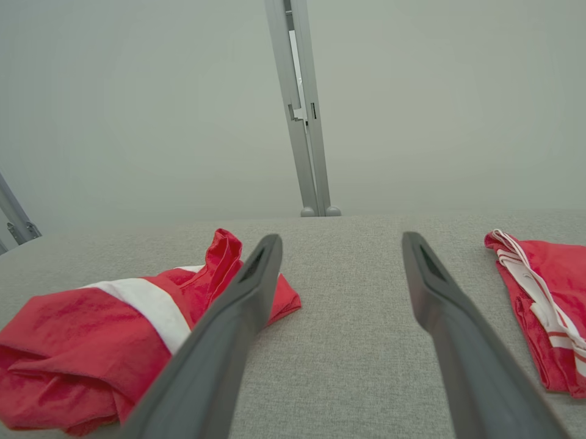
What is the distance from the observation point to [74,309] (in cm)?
22.7

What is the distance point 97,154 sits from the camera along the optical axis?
88.8 cm

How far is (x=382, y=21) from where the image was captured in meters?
0.56

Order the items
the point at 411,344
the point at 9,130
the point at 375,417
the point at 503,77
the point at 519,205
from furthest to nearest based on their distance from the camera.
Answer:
the point at 9,130 → the point at 519,205 → the point at 503,77 → the point at 411,344 → the point at 375,417

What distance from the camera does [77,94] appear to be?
807 mm

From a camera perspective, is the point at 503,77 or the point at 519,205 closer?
the point at 503,77

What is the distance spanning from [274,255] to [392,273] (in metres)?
0.25

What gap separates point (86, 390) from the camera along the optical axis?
203mm

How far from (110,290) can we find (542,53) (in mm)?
764

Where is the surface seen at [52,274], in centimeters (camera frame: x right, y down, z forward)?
(-33.9, 7.8, 45.6)

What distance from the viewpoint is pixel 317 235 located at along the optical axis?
425 millimetres

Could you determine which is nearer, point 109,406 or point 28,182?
point 109,406

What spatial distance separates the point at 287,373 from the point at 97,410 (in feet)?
0.42

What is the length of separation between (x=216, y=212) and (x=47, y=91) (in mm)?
524

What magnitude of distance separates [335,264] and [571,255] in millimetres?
244

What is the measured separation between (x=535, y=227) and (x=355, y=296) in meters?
0.28

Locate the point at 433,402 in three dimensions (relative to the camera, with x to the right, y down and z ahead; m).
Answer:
(0.099, 0.129, 0.198)

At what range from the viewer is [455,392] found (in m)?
0.06

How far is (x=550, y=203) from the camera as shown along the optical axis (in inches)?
24.85

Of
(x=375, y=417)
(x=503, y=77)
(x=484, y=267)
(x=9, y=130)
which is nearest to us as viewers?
(x=375, y=417)

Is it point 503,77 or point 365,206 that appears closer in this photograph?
point 503,77

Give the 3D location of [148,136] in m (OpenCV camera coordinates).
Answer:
(-0.371, -0.214, 0.820)

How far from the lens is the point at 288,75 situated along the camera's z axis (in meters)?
0.66
